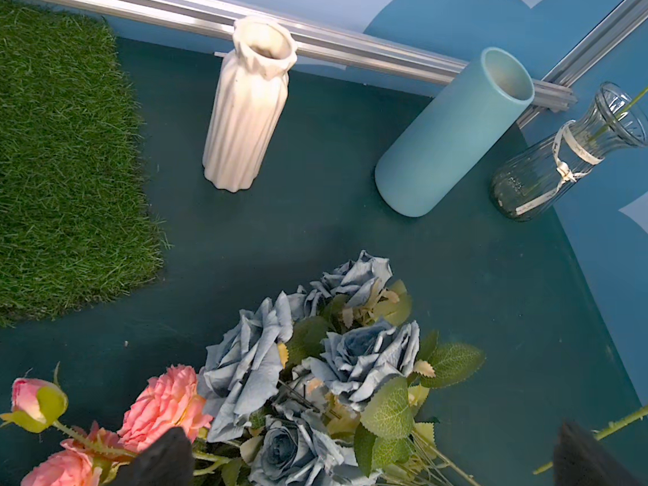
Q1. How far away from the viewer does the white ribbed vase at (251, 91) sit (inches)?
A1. That's 12 in.

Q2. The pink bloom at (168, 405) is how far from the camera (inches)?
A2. That's 10 in.

